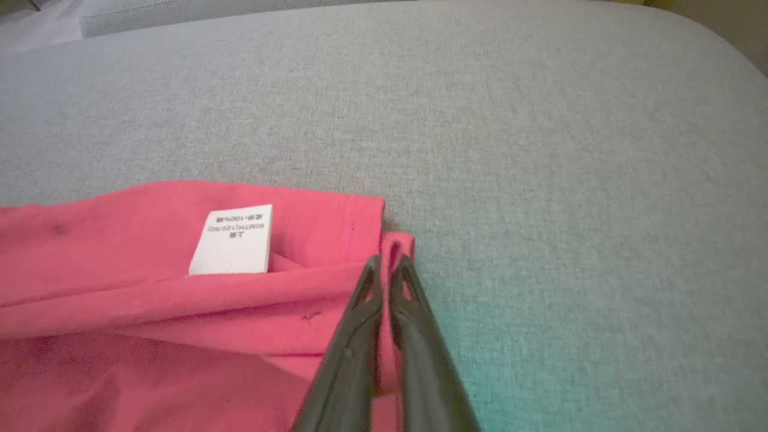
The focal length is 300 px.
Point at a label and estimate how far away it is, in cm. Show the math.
Pixel: (234, 239)
Endpoints: (199, 240), (270, 238)
Size in pixels = √((270 - 199)² + (240 - 238)²) = 71 px
Actual size ≈ 2.8 cm
Distance from the camera = focal length × actual size / size in pixels = 300 × 2.8 / 71 = 11.8 cm
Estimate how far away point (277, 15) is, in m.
0.28
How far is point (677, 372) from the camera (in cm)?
12.2
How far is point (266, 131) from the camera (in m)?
0.19
